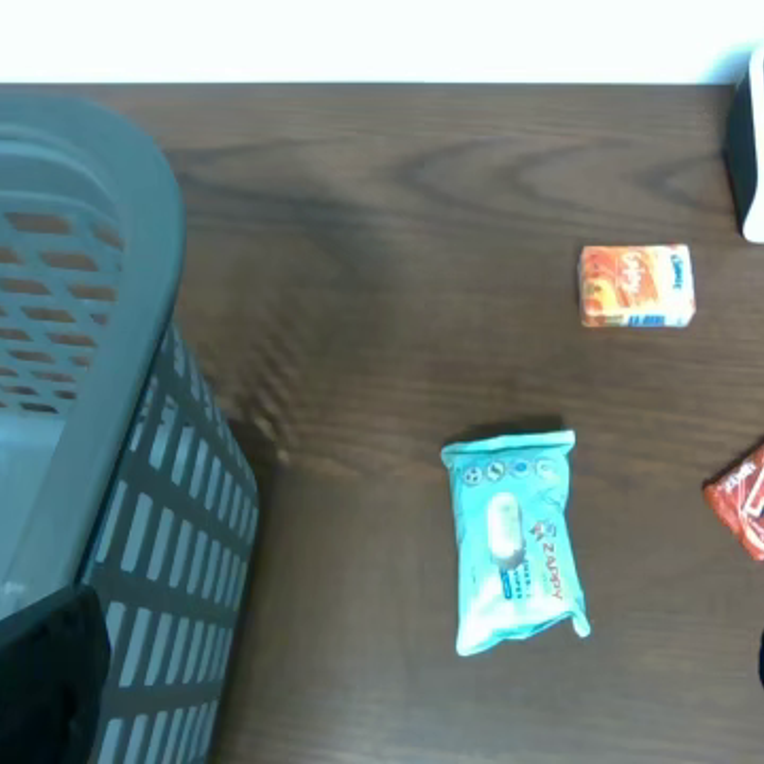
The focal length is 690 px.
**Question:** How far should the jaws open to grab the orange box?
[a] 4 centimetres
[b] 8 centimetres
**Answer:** b

